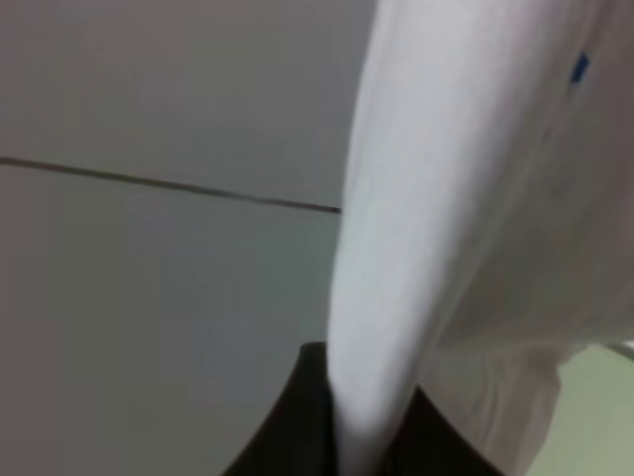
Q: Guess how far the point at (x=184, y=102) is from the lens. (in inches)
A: Around 20.5 in.
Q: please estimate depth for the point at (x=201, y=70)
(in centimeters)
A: It's about 49.6 cm away.
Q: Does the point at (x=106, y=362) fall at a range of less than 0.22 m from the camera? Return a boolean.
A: False
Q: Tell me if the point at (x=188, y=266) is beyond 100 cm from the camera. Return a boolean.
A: False
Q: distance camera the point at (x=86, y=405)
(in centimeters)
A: The camera is 49.2 cm from the point at (x=86, y=405).
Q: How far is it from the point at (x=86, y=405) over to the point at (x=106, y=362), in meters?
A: Looks like 0.036 m.
